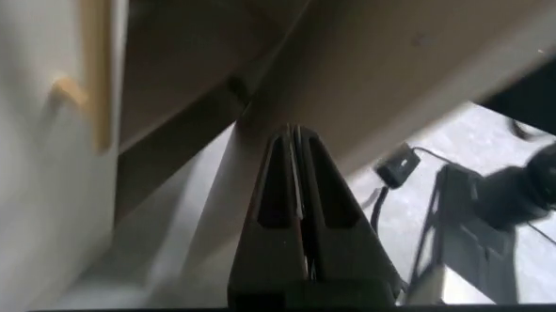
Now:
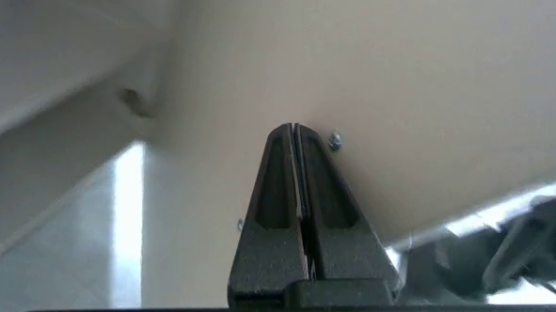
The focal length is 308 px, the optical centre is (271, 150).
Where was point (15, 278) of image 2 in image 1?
[142, 228]
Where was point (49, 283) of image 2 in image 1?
[166, 236]
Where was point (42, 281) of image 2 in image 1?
[161, 233]
